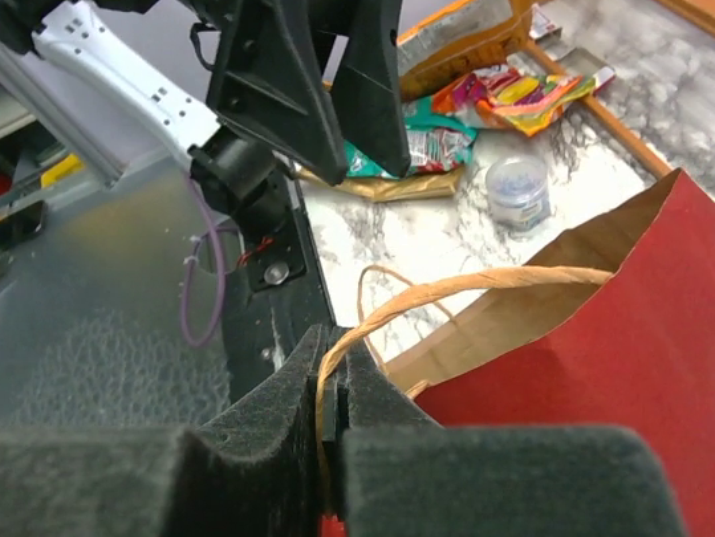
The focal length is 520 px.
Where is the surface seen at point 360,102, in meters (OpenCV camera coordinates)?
(0.002, -0.097, 0.306)

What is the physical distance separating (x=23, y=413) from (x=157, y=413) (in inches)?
7.89

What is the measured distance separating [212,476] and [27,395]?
73.6 cm

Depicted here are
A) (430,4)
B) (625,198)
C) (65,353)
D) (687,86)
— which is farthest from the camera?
(430,4)

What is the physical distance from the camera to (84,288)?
720 mm

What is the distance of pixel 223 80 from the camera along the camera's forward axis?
264mm

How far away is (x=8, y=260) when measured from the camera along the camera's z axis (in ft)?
2.719

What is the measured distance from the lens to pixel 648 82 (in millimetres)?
591

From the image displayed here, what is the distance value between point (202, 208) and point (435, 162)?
33.6 centimetres

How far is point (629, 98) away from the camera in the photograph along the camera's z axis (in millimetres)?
586

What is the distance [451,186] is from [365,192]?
105 mm

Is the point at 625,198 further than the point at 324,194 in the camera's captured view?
No

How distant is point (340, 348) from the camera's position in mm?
119

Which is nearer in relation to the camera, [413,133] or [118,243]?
[413,133]

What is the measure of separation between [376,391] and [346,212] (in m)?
0.548

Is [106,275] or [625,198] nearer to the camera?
[625,198]

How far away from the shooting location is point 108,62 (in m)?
0.514

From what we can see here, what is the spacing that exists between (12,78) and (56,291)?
28.8 centimetres

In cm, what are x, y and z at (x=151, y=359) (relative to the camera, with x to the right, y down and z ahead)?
(-23.8, 10.6, 60.1)

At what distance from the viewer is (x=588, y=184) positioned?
53.9 cm

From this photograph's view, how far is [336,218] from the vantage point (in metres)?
0.634

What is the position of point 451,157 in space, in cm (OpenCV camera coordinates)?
(10.7, -12.7, 59.4)

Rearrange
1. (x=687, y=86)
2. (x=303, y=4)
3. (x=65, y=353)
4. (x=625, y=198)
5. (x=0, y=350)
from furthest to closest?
(x=0, y=350)
(x=65, y=353)
(x=687, y=86)
(x=625, y=198)
(x=303, y=4)
